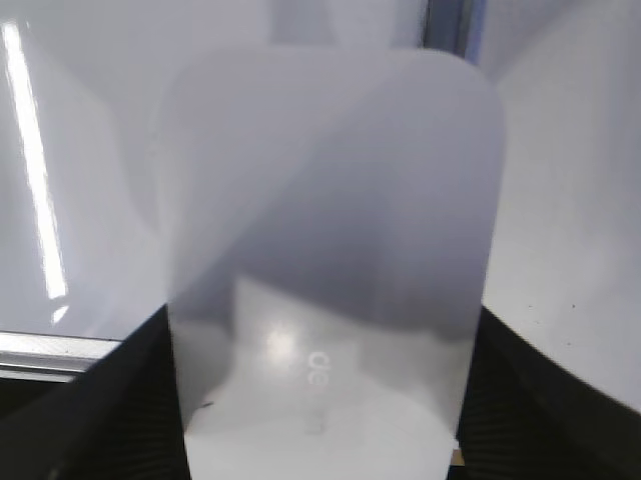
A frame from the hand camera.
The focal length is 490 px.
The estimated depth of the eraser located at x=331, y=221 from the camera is 9 centimeters.
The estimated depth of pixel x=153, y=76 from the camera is 19 centimeters.
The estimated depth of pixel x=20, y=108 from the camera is 19 centimeters.
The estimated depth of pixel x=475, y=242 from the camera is 9 centimeters.
